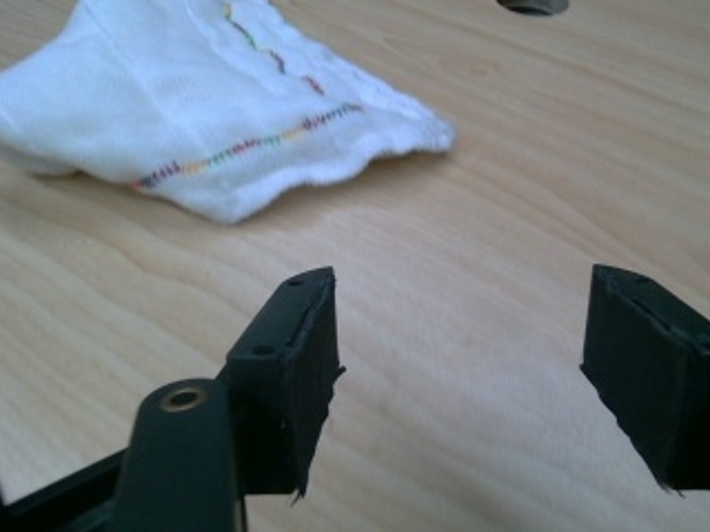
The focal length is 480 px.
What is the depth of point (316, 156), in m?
0.20
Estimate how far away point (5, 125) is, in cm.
17.8
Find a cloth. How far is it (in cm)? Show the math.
Location: (180, 98)
Edges: (30, 56), (402, 153)
Size in the image = √((402 − 30)² + (153 − 56)²) = 384 px
True size ≈ 16.2 cm
Depth = focal length × true size / size in the image = 480 × 16.2 / 384 = 20.2 cm
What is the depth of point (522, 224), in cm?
20.2
